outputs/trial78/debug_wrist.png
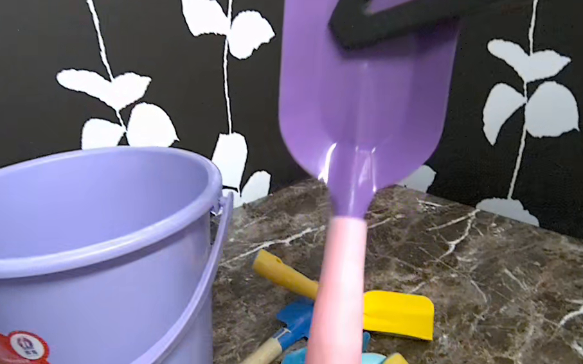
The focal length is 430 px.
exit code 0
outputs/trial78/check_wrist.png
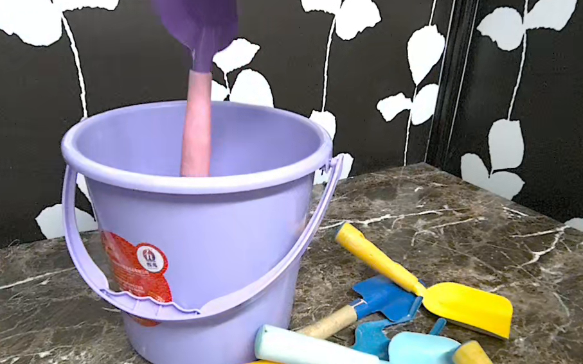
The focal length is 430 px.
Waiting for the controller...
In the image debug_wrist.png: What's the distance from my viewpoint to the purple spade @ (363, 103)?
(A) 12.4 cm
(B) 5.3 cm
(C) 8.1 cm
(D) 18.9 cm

D

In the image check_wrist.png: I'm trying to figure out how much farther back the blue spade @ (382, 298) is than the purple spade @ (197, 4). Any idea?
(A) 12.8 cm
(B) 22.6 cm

A

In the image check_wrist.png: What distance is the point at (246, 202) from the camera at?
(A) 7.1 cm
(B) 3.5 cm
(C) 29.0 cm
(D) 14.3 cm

C

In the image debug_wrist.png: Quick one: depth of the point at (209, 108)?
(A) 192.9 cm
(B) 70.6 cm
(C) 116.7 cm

B

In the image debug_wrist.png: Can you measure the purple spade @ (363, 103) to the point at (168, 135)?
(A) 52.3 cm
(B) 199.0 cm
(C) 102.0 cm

A

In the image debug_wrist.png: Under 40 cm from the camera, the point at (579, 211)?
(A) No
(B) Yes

A

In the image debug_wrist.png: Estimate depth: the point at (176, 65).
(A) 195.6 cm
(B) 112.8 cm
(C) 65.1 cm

C

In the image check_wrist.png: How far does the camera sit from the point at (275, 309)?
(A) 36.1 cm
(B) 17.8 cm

A

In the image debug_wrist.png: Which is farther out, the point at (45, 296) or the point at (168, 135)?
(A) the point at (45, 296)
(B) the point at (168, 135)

B

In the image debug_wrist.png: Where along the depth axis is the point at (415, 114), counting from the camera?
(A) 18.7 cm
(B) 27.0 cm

A

